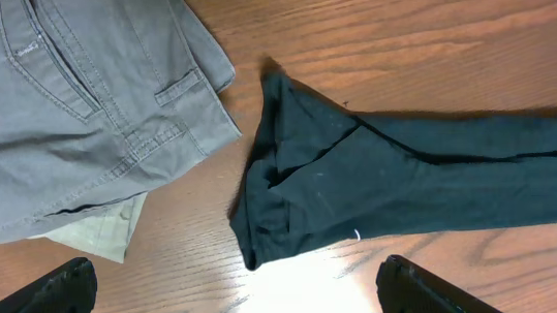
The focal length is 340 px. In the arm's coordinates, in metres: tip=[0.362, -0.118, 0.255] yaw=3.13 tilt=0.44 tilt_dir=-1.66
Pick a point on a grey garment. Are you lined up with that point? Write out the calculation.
Grey garment: pixel (68, 67)
Where the gripper would land: (228, 182)
Offset right in the picture ≈ -0.123 m
Offset up in the picture ≈ 0.097 m
Picture right, in the arm's axes = (cos(yaw), sin(yaw)) = (cos(3.13), sin(3.13)) = (-1.000, 0.012)
Picture up, in the arm's axes = (-sin(yaw), cos(yaw)) = (-0.012, -1.000)
Move = offset right × picture right + offset up × picture up = -0.123 × (-1.000, 0.012) + 0.097 × (-0.012, -1.000) = (0.122, -0.098) m
Target = tip + move = (0.362, -0.118) + (0.122, -0.098) = (0.484, -0.216) m
Length of the move = √(0.122² + (-0.098)²) = 0.156 m
Lined up (within 0.02 m)? 0.156 ≥ 0.02, so no
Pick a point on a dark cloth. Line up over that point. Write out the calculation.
Dark cloth: pixel (378, 176)
Where the gripper would land: (228, 182)
Offset right in the picture ≈ 0.154 m
Offset up in the picture ≈ 0.010 m
Picture right, in the arm's axes = (cos(yaw), sin(yaw)) = (cos(3.13), sin(3.13)) = (-1.000, 0.012)
Picture up, in the arm's axes = (-sin(yaw), cos(yaw)) = (-0.012, -1.000)
Move = offset right × picture right + offset up × picture up = 0.154 × (-1.000, 0.012) + 0.010 × (-0.012, -1.000) = (-0.154, -0.008) m
Target = tip + move = (0.362, -0.118) + (-0.154, -0.008) = (0.208, -0.126) m
Length of the move = √((-0.154)² + (-0.008)²) = 0.154 m
Already lined up (within 0.02 m)? 0.154 ≥ 0.02, so no
